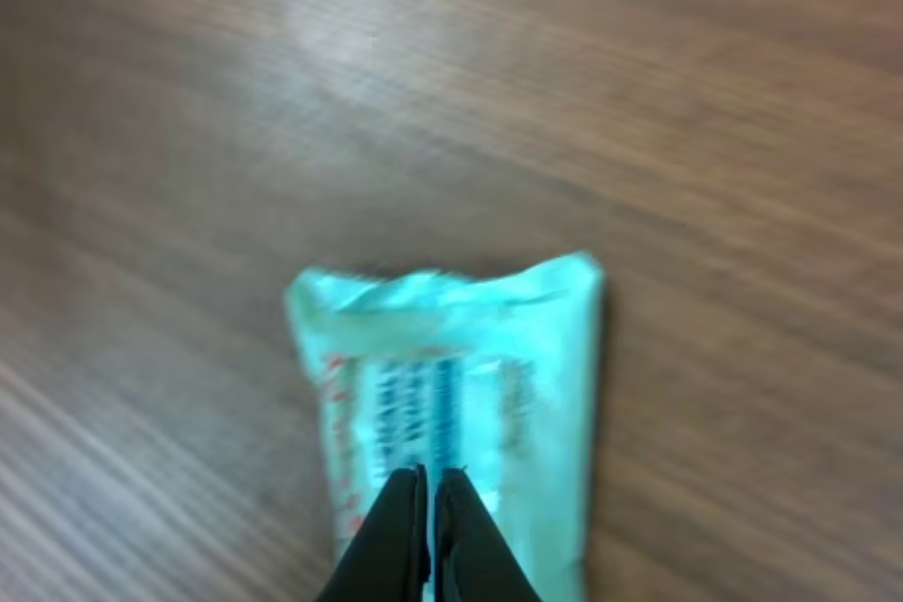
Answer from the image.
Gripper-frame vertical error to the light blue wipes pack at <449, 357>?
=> Down: 2.1 centimeters
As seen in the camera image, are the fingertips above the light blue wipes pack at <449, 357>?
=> No
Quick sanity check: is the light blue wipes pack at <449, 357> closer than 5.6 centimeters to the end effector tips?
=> No
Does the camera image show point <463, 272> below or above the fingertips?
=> Above
